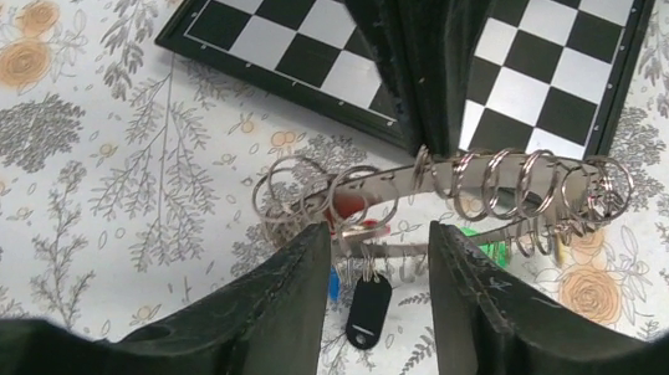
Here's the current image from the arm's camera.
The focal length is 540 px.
| fingertip distance (the keys) (cm) | 18.6 |
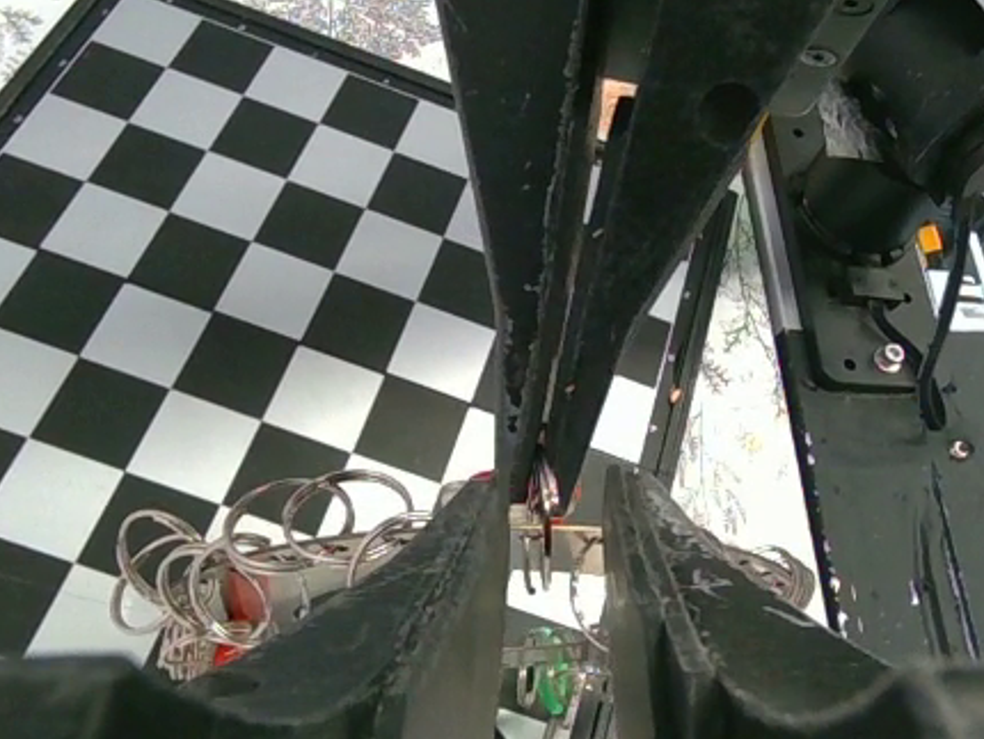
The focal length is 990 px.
| fingertip distance (the chessboard at (x=51, y=268)) (cm) | 30.7 |
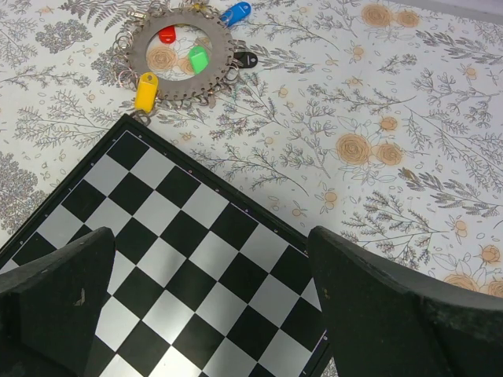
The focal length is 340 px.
| fingertip distance (the black-and-white chessboard at (x=191, y=259)) (cm) | 19.1 |
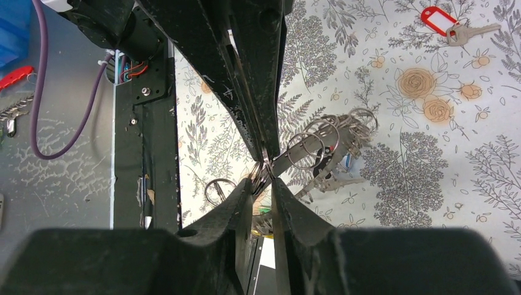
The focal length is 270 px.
| fingertip distance (the red-tagged key at (x=439, y=18)) (cm) | 32.7 |
